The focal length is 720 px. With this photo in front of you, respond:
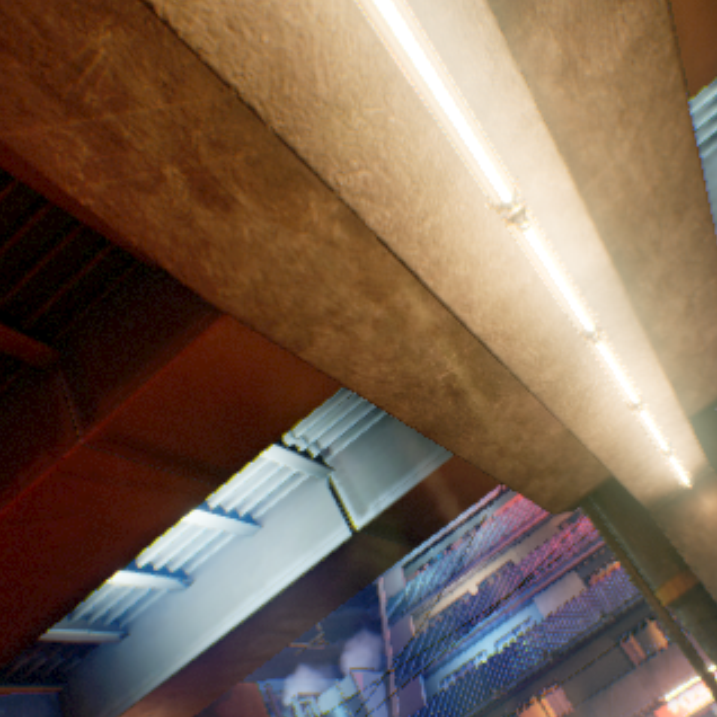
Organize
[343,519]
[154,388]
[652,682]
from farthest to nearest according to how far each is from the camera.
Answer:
[652,682], [343,519], [154,388]

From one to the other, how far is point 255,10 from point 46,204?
4.57 m

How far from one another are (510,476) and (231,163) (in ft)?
24.0

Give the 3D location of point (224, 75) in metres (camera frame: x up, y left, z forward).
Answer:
(1.52, 0.69, 4.29)

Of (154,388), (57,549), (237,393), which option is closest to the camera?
(154,388)

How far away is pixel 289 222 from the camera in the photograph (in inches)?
236

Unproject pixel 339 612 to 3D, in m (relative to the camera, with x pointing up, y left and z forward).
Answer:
(-21.07, 1.38, 58.28)

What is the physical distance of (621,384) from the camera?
885cm

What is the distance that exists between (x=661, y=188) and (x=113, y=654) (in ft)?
41.6

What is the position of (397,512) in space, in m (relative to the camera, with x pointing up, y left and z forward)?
(-2.73, -0.73, 12.35)

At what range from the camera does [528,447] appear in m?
10.7

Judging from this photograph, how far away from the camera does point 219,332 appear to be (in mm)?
7703

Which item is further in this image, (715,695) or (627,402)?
(715,695)

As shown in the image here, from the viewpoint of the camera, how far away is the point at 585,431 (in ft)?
31.7

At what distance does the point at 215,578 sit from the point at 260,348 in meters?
6.95

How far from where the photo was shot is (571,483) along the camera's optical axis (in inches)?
495

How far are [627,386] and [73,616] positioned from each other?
414 inches

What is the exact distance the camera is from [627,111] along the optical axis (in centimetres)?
658

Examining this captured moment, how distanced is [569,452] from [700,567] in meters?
4.16

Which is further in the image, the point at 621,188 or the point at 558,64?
the point at 621,188

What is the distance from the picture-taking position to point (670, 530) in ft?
43.9

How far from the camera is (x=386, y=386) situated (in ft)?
26.5

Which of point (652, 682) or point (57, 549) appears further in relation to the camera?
point (652, 682)
